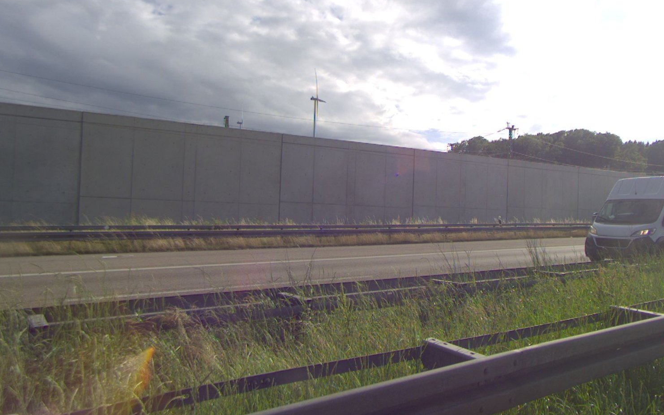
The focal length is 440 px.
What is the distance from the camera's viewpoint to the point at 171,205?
23177 millimetres

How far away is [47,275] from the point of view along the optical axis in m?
9.93

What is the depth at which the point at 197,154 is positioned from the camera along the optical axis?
23781 millimetres

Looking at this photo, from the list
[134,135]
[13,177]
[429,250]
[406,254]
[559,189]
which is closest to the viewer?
[406,254]

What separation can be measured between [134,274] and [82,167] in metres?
13.8

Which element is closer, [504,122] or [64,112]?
[64,112]

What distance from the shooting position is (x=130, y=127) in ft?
72.9

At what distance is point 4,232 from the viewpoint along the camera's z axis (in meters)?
15.0

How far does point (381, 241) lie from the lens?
2158cm

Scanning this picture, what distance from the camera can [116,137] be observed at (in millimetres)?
21888

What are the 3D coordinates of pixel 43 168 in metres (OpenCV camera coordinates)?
(-12.96, -1.70, 20.55)

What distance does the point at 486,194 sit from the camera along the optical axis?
34.7 m

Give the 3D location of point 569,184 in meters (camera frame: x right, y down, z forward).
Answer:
(22.35, -2.13, 40.20)

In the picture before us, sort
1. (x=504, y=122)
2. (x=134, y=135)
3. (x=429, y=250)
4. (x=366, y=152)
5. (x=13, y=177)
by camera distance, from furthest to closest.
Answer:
(x=504, y=122) > (x=366, y=152) > (x=134, y=135) > (x=13, y=177) > (x=429, y=250)

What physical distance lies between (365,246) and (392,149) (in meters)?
13.4

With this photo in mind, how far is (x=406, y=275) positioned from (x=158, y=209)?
16612mm

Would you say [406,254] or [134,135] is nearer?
[406,254]

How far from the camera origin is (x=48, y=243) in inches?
614

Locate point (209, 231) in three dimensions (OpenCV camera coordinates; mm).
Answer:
(-4937, 946, 18100)

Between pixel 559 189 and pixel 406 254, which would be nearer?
pixel 406 254

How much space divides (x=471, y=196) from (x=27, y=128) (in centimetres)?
2809

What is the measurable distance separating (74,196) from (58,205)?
70 centimetres

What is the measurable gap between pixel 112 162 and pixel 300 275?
15.9m
